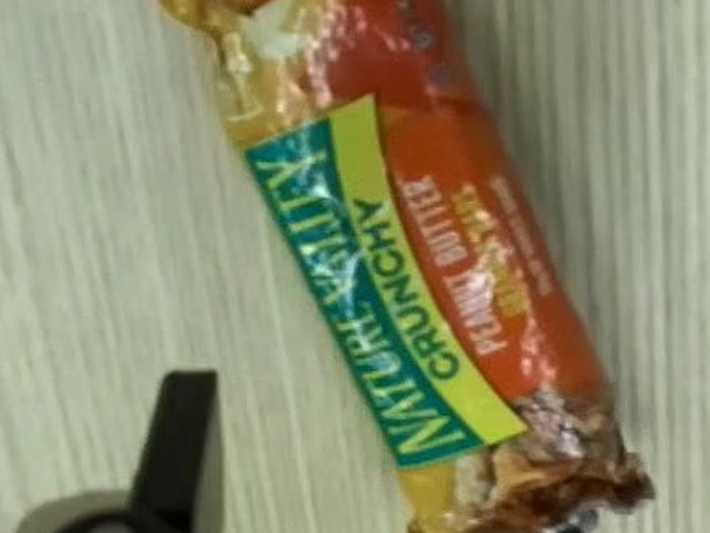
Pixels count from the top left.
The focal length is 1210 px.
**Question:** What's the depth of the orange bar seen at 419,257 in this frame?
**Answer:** It's 21 centimetres away.

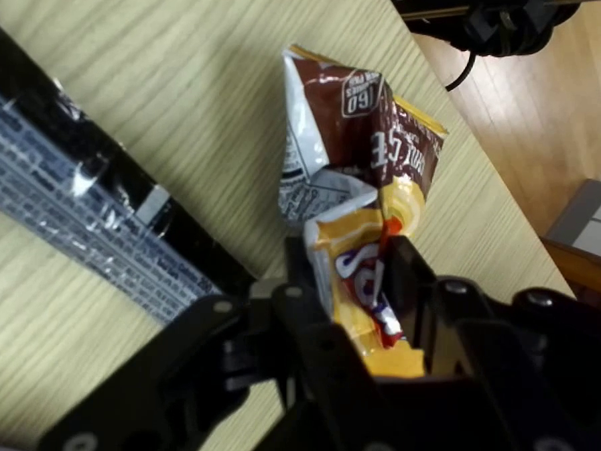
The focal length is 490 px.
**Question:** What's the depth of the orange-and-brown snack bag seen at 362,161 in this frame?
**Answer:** It's 17 centimetres away.

